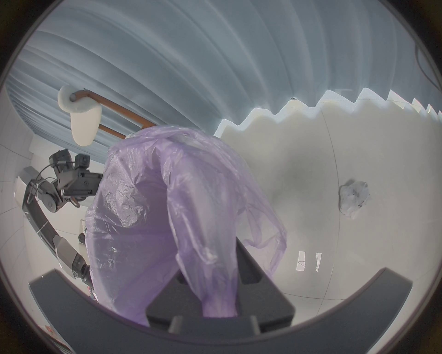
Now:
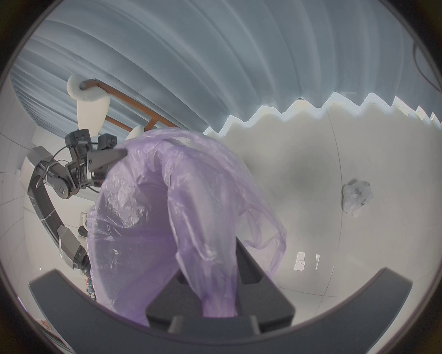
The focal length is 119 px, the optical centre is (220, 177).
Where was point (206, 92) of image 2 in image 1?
[198, 97]
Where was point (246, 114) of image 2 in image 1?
[238, 117]
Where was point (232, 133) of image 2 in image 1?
[225, 136]
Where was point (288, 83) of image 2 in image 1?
[279, 84]
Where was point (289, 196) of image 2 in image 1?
[285, 200]
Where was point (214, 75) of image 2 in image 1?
[204, 79]
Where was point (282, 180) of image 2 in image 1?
[276, 183]
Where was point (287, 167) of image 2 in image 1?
[282, 170]
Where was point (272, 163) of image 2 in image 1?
[266, 166]
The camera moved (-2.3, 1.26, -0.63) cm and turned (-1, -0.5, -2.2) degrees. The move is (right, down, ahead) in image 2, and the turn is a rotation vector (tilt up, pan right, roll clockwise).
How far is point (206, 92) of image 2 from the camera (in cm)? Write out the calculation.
In image 1: (198, 97)
Lens distortion: too large to triangulate
Estimated depth ≈ 53.3 cm
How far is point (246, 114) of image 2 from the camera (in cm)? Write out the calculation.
In image 1: (238, 117)
Lens distortion: too large to triangulate
Estimated depth ≈ 57.6 cm
